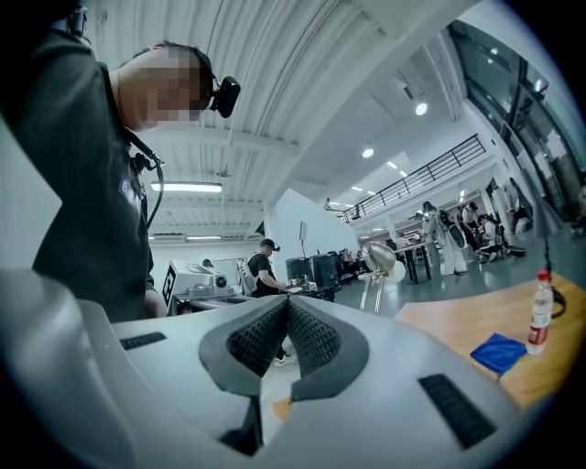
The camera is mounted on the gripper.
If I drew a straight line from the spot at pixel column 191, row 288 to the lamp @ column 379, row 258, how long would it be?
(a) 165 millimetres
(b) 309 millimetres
b

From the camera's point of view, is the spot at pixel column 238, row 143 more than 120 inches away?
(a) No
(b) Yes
a

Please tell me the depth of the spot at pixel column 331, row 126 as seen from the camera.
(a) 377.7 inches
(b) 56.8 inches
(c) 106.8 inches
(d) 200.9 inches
b

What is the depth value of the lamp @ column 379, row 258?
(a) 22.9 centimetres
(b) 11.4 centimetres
a

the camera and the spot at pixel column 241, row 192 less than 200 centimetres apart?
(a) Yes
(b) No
b

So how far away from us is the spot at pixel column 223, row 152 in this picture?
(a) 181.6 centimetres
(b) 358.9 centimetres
a

